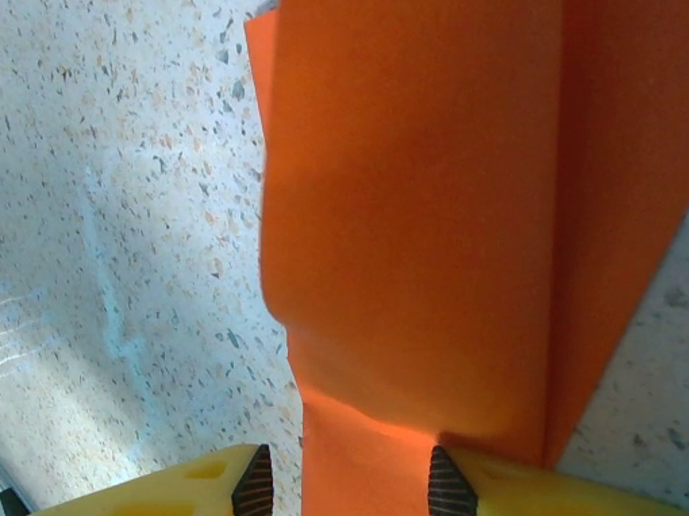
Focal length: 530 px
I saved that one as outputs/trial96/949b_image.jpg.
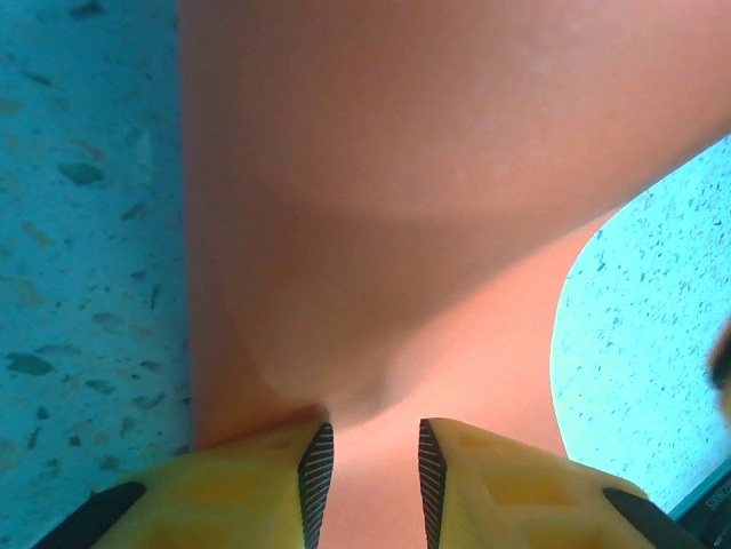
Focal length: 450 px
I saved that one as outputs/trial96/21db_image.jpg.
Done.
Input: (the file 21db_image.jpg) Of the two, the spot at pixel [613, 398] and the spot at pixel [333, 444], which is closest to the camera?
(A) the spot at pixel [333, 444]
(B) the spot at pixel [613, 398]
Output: A
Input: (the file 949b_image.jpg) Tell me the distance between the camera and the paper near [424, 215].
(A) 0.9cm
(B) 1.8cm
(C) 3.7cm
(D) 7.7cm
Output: D
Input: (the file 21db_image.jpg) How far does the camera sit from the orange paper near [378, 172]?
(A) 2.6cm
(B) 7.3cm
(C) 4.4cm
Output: B
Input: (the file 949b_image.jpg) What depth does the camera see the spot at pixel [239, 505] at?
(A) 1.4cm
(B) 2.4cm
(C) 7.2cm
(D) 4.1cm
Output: C
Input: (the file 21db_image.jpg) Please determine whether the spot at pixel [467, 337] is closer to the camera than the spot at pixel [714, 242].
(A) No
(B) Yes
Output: B
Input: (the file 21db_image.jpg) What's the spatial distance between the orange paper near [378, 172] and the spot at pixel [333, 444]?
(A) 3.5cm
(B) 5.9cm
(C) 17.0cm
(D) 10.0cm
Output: B
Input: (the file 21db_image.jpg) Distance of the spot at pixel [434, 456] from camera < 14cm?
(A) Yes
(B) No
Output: A
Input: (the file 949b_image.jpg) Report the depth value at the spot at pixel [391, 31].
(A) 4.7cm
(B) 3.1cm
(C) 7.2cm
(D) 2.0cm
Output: C
